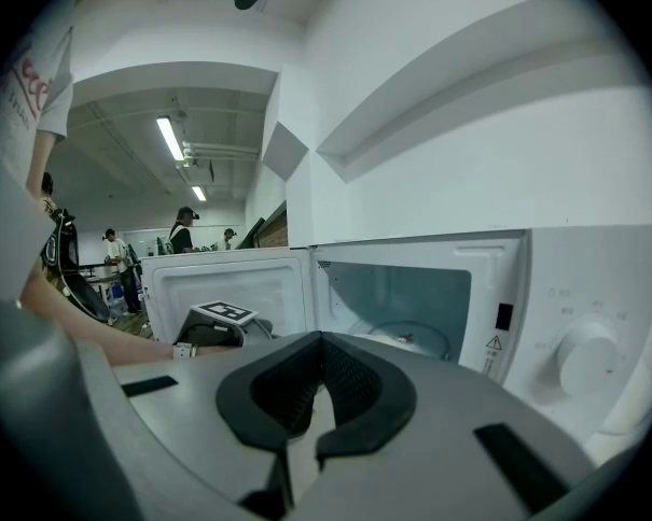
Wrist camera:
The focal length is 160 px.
Measured from the camera, the closer of point (244, 131) and point (184, 338) is point (184, 338).
Of point (439, 313) and point (205, 272), nearest the camera position is point (205, 272).
Point (420, 150) lies at roughly forty-two centimetres from the camera.
Point (184, 338) and point (420, 150) are seventy centimetres apart.
Relative to point (244, 116), point (240, 139) is further back by fifty-two centimetres.
Point (439, 313) and point (205, 272) sit about fifty-three centimetres from each other.
